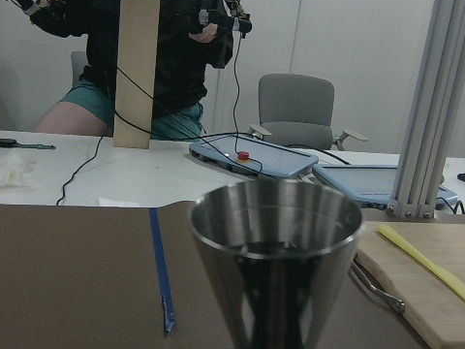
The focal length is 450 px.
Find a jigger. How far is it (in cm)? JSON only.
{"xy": [284, 268], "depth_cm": 17.8}
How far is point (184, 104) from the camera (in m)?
1.52
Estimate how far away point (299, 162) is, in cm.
115.7
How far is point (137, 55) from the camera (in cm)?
113.9
